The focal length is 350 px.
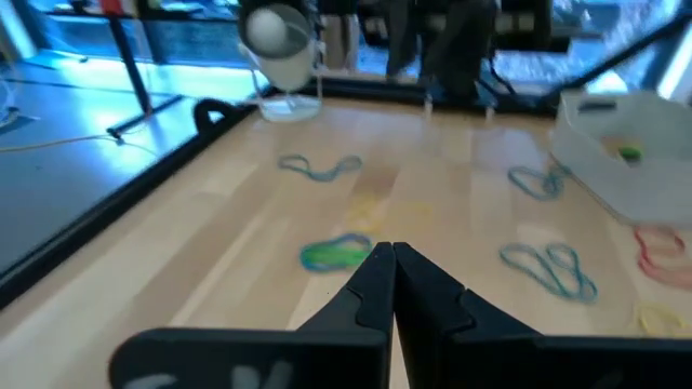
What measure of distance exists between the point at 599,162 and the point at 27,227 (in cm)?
232.2

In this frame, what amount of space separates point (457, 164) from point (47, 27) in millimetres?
5086

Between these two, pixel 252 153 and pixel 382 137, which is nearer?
pixel 252 153

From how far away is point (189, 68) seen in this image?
3.72 metres

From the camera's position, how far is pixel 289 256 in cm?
34.2

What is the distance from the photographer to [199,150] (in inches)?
20.34

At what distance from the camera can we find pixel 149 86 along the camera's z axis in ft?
10.99

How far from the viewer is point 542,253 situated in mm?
341

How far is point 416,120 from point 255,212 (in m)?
0.34

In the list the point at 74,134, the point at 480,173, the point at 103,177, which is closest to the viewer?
the point at 480,173

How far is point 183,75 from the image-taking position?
3.58 metres

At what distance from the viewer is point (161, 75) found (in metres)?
3.59

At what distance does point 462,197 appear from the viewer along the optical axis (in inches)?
16.51

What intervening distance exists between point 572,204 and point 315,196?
30.2cm

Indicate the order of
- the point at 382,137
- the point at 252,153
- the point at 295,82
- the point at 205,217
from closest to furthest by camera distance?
1. the point at 205,217
2. the point at 252,153
3. the point at 382,137
4. the point at 295,82

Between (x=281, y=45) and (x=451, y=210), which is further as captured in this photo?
(x=281, y=45)

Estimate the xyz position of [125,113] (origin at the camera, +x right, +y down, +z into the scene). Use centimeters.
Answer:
(-189.2, -71.5, 294.2)

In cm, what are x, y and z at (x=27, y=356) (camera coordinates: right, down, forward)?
(-24.1, 11.8, 26.0)

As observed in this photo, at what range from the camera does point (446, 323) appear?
0.06 m

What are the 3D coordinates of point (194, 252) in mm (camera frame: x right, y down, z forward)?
(-155, 54, 348)

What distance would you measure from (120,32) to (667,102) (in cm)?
309.4

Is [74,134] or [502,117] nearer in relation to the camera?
[502,117]

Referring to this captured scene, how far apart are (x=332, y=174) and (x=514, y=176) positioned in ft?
0.78
